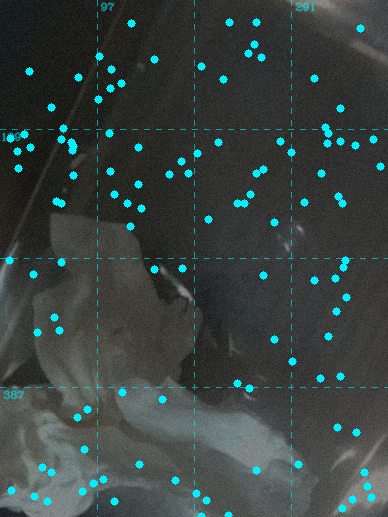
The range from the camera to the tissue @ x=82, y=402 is seventeen centimetres.
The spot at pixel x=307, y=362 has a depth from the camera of twenty-one centimetres.
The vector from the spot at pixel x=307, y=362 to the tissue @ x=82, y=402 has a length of eight centimetres.
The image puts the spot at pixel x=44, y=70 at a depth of twenty-two centimetres.
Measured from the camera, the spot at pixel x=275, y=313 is twenty-one centimetres away.
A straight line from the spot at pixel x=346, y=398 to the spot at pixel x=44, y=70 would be fifteen centimetres long.
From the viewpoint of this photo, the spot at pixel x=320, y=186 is twenty-one centimetres away.
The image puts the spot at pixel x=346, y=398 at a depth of twenty-one centimetres.
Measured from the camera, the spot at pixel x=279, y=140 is twenty-one centimetres away.
